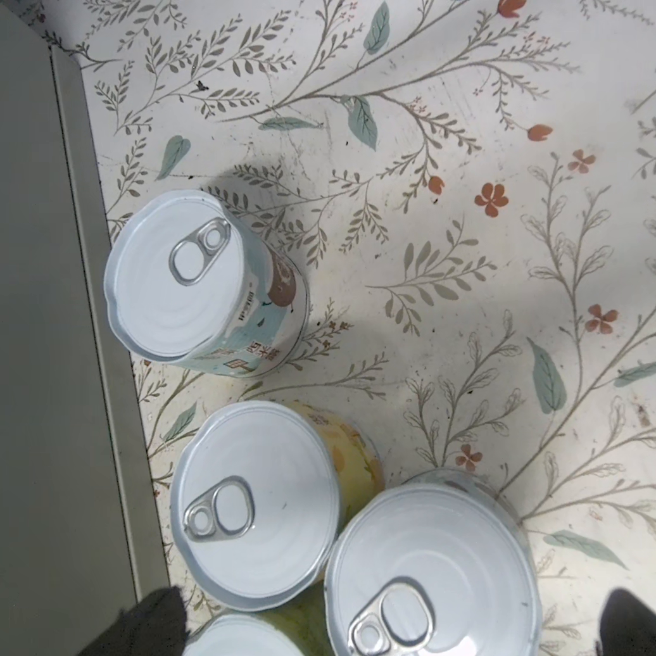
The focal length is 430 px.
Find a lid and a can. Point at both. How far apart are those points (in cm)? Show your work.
Lid: pixel (256, 508), depth ≈ 16.9 cm
Can: pixel (205, 296), depth ≈ 18.8 cm
Offset across the image ≈ 8.6 cm
Depth offset = 18.8 - 16.9 = 1.9 cm
Total distance = √(offset across the image² + depth offset²) = √(8.6² + 1.9²) = 8.8 cm
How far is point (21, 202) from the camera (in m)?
0.236
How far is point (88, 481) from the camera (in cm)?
22.3
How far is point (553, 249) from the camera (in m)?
0.212
